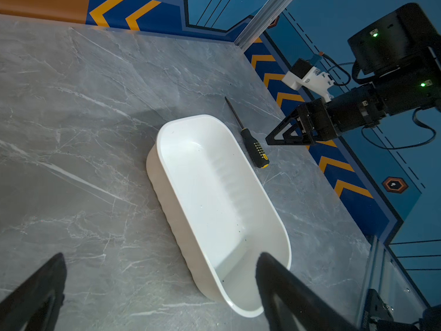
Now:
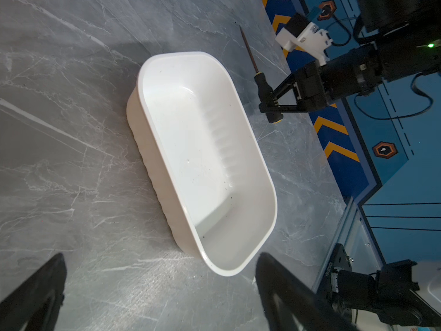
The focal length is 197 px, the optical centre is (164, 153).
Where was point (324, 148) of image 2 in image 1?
[334, 186]
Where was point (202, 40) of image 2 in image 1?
[204, 102]
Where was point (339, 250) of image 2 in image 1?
[374, 297]
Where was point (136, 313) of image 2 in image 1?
out of view
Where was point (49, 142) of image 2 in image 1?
[86, 196]
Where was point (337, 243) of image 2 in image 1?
[370, 289]
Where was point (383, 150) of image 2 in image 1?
[393, 185]
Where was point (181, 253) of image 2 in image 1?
[203, 297]
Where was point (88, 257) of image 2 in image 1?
[118, 301]
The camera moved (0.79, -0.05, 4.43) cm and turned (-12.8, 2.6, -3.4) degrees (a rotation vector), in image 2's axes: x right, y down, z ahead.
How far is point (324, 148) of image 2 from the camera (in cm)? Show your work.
Same point in image 1: (334, 186)
Lens distortion: small
With the camera's turn undone = (334, 186) rotated by (12.8, -2.6, 3.4) degrees = (315, 151)
Parallax in x = 315 − 324 = -9 px, too small to triangulate
Estimated depth ≈ 63.7 cm
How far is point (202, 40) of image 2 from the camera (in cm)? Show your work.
Same point in image 1: (204, 102)
Lens distortion: small, but non-square pixels can throw off triangulation
Estimated depth ≈ 38.0 cm
